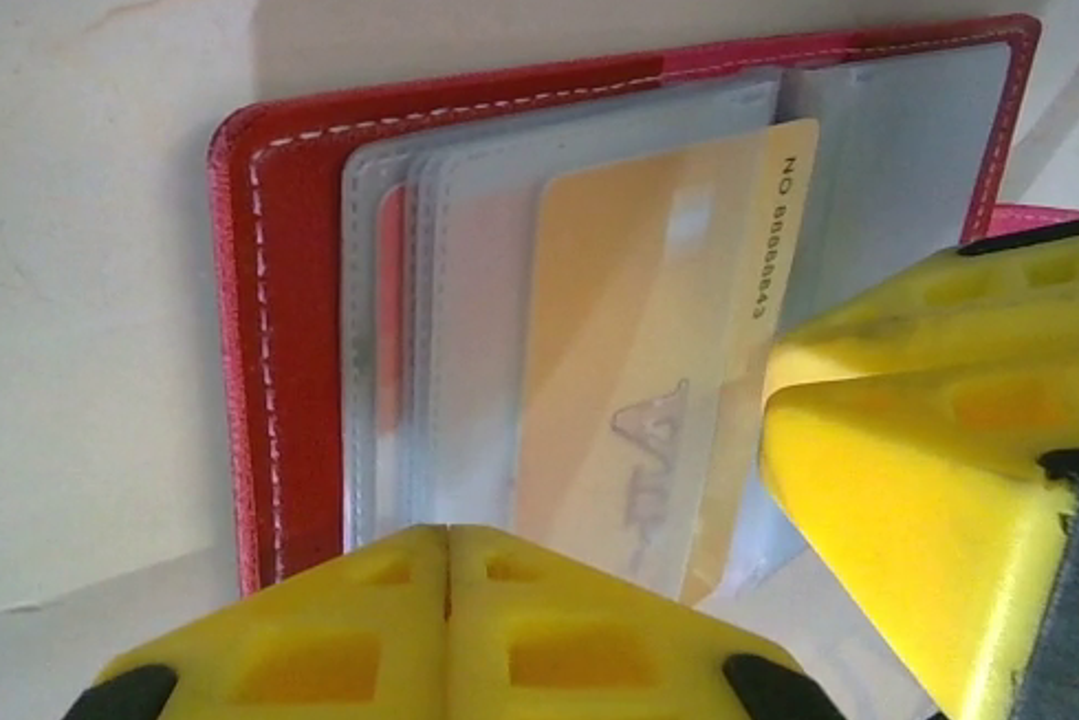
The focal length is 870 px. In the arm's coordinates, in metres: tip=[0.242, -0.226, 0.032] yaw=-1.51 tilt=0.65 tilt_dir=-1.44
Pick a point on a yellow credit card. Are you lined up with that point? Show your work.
Yellow credit card: at (637, 346)
Going straight down, the gripper lands at: (406, 529)
Gap right in the image ≈ 0.037 m
Gap up in the image ≈ 0.012 m
Image right, in the arm's axes = (cos(yaw), sin(yaw)) = (cos(-1.51), sin(-1.51)) = (0.061, -0.998)
Image up, in the arm's axes = (-sin(yaw), cos(yaw)) = (0.998, 0.061)
Move = gap right × image right + gap up × image up = 0.037 × (0.061, -0.998) + 0.012 × (0.998, 0.061) = (0.014, -0.036) m
Goal = tip + move = (0.242, -0.226) + (0.014, -0.036) = (0.256, -0.262) m
Distance to move = √(0.014² + (-0.036)²) = 0.039 m
Lined up (within 0.02 m)? 0.039 ≥ 0.02, so no
